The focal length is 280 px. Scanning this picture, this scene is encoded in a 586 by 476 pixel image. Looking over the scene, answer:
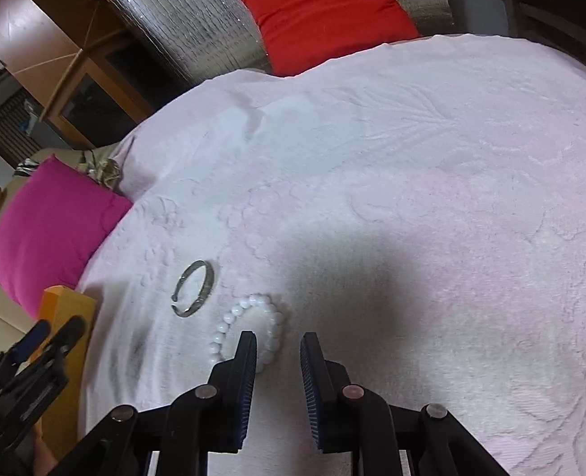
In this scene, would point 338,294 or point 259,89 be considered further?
point 259,89

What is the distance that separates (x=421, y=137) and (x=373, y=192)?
0.082 metres

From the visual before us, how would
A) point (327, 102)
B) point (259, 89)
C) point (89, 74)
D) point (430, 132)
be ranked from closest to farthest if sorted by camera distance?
point (430, 132), point (327, 102), point (259, 89), point (89, 74)

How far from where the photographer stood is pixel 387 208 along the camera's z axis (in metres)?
0.196

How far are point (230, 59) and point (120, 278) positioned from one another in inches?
34.47

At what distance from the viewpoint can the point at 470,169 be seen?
17.9 cm

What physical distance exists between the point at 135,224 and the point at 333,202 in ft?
1.208

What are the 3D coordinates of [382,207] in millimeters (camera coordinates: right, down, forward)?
(67, -24, 198)

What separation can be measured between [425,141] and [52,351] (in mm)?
348

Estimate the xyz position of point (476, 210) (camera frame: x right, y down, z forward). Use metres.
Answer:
(0.127, -0.022, 0.160)

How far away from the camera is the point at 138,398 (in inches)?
7.91

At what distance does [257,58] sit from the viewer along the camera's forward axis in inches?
32.98

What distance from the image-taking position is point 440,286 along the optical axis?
0.146 meters

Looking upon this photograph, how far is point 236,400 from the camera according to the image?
0.067 m

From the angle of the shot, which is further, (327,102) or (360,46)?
(360,46)

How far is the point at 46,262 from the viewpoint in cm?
42.0

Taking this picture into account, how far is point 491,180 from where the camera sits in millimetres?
166
